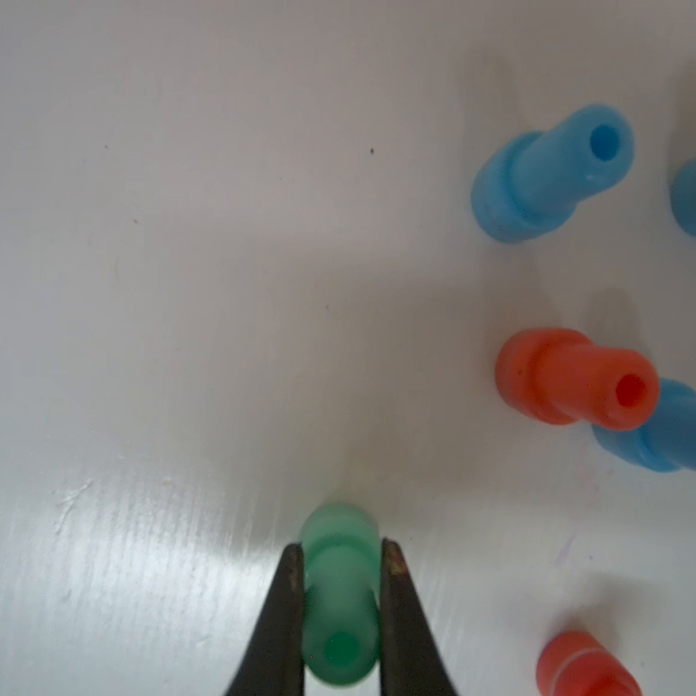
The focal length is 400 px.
> If this image were rotated 180 degrees, which side of the gripper would the blue cap at pixel column 562, row 165 be on, left or right?
left
> If the blue cap at pixel column 562, row 165 were pushed a little toward the right edge of the frame, would it get farther from the centre?
yes
